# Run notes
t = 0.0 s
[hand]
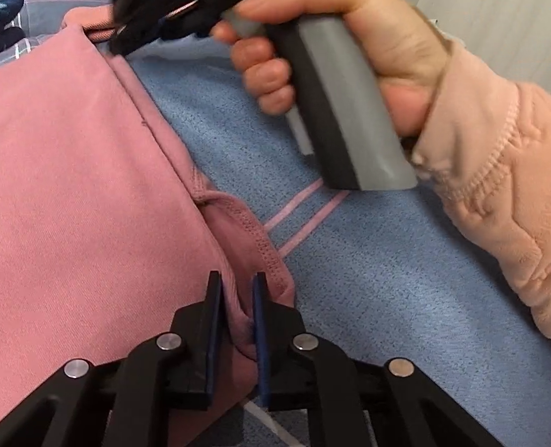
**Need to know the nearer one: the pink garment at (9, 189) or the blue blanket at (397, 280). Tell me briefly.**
Should be the pink garment.

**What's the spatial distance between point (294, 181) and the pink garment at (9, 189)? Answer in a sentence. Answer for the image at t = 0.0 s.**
They're about 0.141 m apart.

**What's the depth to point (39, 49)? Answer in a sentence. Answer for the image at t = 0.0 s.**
It's about 0.164 m away.

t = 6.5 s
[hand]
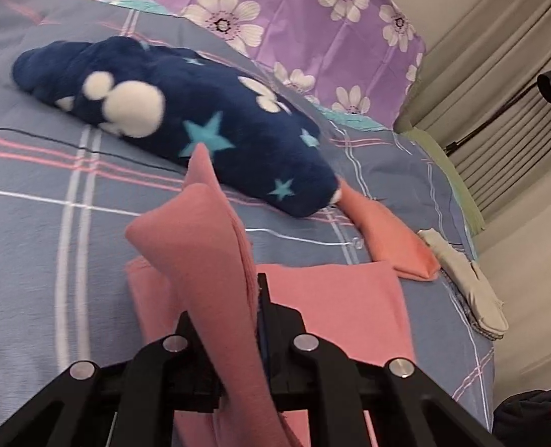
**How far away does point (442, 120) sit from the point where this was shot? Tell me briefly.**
1.335 m or so.

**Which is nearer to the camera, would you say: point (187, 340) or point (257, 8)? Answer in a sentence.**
That would be point (187, 340).

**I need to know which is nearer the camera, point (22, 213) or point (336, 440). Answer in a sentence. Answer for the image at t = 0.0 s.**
Point (336, 440) is nearer the lens.

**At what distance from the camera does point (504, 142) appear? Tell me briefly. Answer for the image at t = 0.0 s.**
0.105 m from the camera.

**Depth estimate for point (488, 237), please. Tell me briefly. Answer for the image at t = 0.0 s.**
Maybe 0.132 m.

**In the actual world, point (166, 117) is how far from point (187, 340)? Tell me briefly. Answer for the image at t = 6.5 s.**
About 0.243 m apart.

